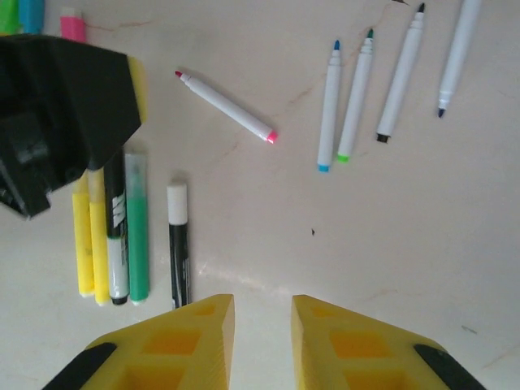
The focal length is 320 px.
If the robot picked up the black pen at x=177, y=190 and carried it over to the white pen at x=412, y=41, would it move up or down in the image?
up
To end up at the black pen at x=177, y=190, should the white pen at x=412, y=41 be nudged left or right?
left
